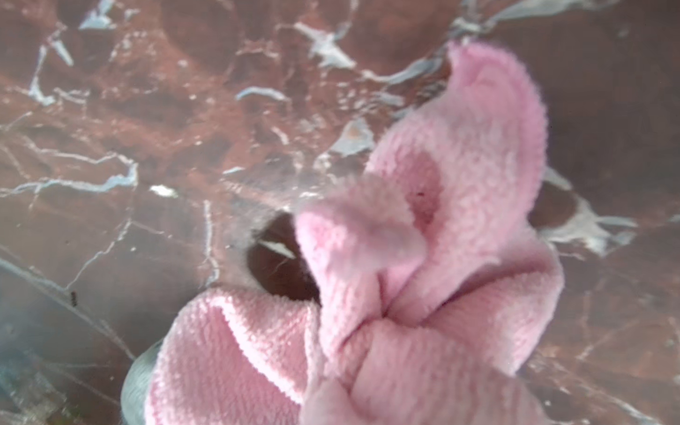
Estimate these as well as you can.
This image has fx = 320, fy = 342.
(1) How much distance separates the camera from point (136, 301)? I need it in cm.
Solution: ~16 centimetres
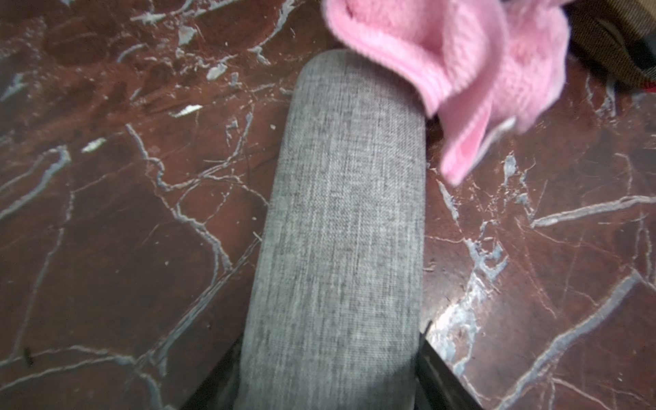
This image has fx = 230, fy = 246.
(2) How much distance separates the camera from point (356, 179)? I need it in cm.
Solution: ~8 centimetres
